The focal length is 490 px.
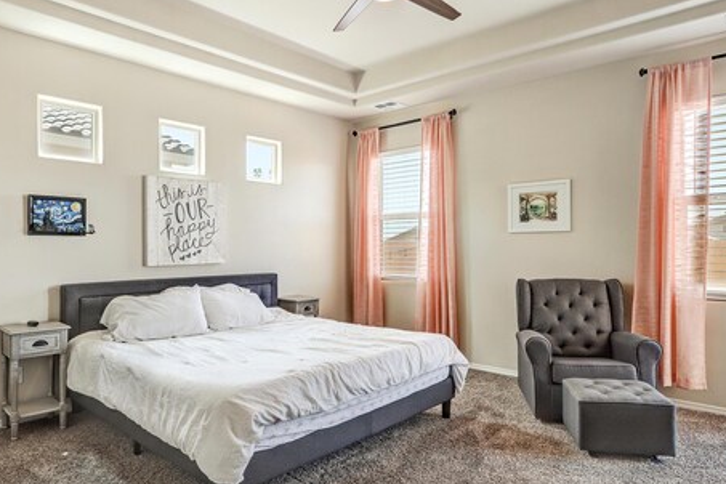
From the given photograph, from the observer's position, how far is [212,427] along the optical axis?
2.23m

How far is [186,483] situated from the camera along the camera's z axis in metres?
2.65

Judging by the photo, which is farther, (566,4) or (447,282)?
(447,282)

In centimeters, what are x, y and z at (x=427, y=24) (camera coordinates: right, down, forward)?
(56, -193, 442)

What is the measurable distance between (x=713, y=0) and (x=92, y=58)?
476 centimetres

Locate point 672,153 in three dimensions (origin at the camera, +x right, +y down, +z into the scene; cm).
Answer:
(249, -72, 412)

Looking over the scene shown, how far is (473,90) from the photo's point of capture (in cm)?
532

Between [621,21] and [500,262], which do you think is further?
[500,262]

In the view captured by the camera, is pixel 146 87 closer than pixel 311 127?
Yes

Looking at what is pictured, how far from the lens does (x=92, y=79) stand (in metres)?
3.99

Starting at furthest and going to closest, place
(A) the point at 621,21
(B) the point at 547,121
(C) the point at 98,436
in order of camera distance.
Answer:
(B) the point at 547,121 > (A) the point at 621,21 > (C) the point at 98,436

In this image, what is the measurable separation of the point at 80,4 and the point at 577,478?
4423mm

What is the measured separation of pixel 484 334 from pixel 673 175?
2.27 m

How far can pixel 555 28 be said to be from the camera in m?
4.21

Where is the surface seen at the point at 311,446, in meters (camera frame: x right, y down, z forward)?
(-0.29, 1.12, 2.64)

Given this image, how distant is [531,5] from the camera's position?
13.5 feet

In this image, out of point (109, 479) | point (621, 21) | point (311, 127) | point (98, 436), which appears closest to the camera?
point (109, 479)

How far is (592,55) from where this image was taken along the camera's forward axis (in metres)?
4.40

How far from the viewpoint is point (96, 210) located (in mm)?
4001

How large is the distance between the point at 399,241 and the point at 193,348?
319 cm

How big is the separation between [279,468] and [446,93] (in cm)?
426

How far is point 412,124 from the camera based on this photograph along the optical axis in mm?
5874

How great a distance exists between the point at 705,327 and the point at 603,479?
1.95 m
